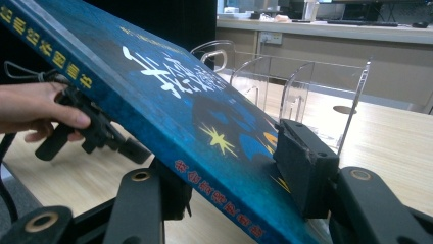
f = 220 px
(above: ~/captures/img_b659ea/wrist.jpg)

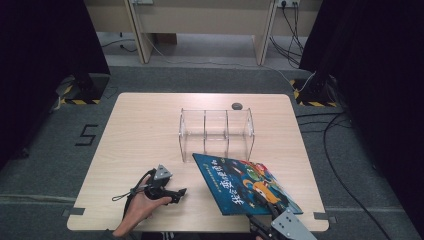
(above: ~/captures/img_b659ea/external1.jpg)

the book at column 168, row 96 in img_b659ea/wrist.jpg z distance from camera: 0.092 m
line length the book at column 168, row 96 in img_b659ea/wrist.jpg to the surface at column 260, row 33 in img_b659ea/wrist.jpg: 1.735 m
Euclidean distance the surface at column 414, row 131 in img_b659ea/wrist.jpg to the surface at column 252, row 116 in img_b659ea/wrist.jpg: 0.408 m
